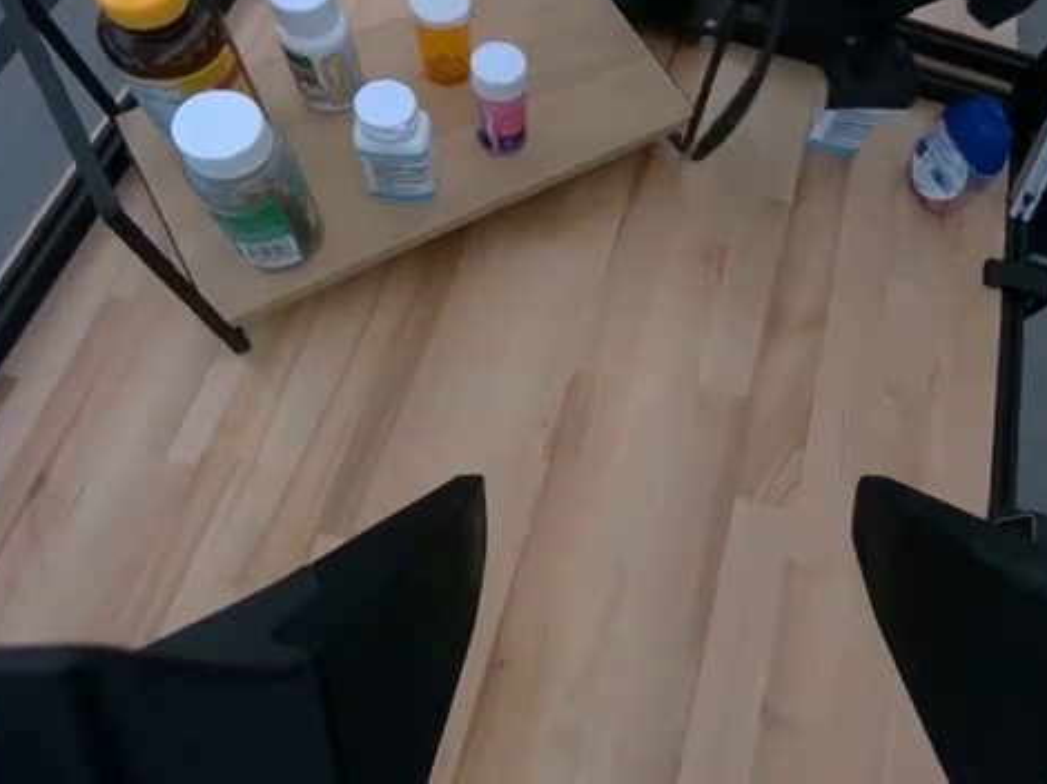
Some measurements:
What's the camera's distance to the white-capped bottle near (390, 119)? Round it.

The depth is 46 centimetres.

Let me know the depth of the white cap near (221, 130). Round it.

Maybe 40 centimetres.

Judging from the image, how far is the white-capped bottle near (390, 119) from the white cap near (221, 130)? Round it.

Looks like 10 centimetres.

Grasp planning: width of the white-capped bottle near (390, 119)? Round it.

My estimate is 5 centimetres.

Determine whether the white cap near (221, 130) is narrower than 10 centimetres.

yes

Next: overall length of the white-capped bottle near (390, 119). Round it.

It comes to about 8 centimetres.

